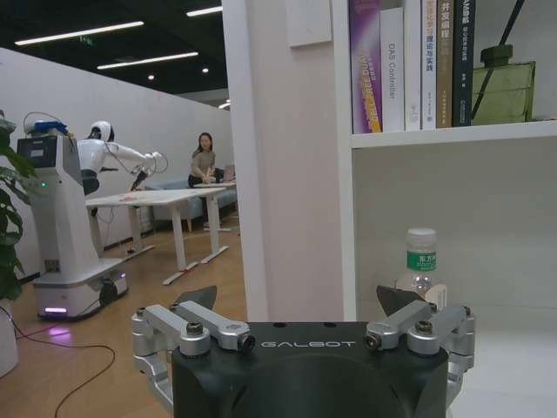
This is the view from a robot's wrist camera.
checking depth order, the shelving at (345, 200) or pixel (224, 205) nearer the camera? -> the shelving at (345, 200)
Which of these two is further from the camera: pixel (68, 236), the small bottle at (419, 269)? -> pixel (68, 236)
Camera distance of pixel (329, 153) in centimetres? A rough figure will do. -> approx. 71 cm
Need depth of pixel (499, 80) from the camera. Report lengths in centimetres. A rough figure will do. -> approx. 50 cm
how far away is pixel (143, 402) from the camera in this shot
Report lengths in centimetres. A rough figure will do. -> approx. 156 cm
